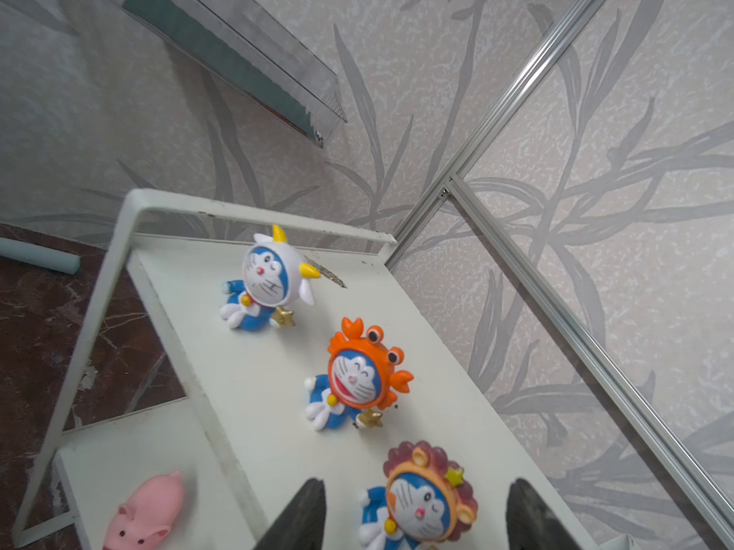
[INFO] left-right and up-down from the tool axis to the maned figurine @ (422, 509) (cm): right: 0.5, down: 2.8
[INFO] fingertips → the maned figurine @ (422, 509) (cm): 3.1
